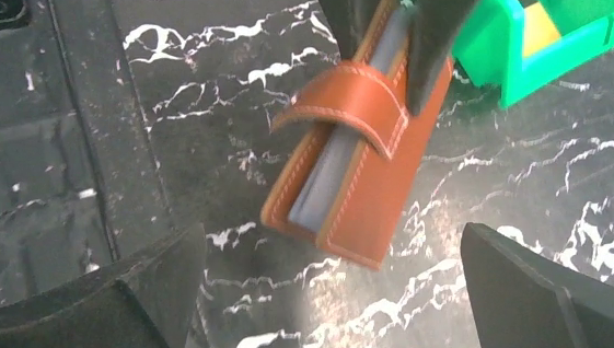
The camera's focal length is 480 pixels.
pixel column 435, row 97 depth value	0.209 m
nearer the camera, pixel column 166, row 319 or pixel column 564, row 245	Pixel column 166, row 319
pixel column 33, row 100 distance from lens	0.291 m
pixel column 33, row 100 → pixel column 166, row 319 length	0.230 m
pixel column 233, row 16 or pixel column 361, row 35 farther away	Pixel column 233, row 16
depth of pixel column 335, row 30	0.176 m
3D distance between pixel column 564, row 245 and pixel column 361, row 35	0.241 m
